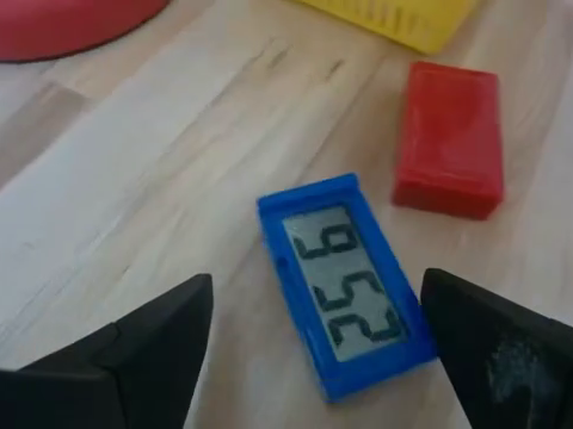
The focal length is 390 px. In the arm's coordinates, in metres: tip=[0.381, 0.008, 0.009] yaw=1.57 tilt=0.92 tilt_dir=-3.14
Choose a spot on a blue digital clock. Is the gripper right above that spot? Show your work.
Blue digital clock: pixel (346, 284)
Where the gripper would land: (322, 287)
Offset right in the picture ≈ 0.007 m
Offset up in the picture ≈ 0.001 m
Picture right, in the arm's axes = (cos(yaw), sin(yaw)) = (cos(1.57), sin(1.57)) = (0.001, 1.000)
Picture up, in the arm's axes = (-sin(yaw), cos(yaw)) = (-1.000, 0.001)
Move = offset right × picture right + offset up × picture up = 0.007 × (0.001, 1.000) + 0.001 × (-1.000, 0.001) = (-0.001, 0.007) m
Target = tip + move = (0.381, 0.008) + (-0.001, 0.007) = (0.380, 0.015) m
Length of the move = √((-0.001)² + 0.007²) = 0.007 m
Lined up (within 0.02 m)? 0.007 < 0.02, so yes
